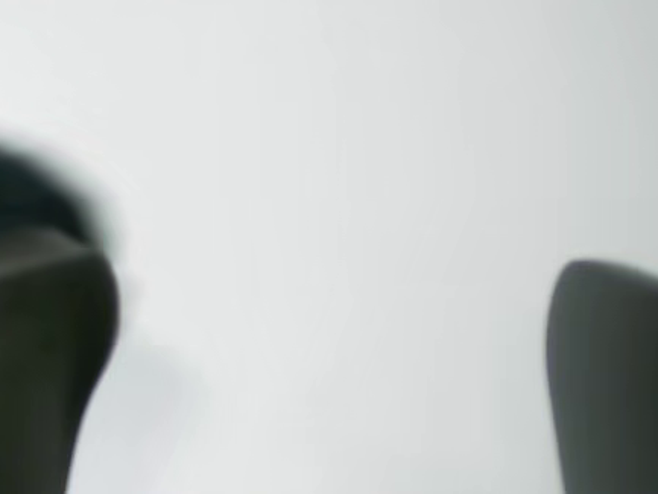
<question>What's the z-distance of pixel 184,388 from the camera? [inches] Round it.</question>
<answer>Roughly 8 inches</answer>
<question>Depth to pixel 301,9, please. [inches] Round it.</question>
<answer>Roughly 11 inches</answer>
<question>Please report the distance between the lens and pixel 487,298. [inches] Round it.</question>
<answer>Roughly 9 inches</answer>
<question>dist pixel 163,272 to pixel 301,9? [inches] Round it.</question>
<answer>Roughly 4 inches</answer>
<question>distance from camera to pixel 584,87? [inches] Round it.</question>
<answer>Roughly 11 inches</answer>
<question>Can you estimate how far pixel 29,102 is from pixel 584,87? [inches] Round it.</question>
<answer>Roughly 7 inches</answer>
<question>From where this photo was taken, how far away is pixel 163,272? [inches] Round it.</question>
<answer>Roughly 9 inches</answer>
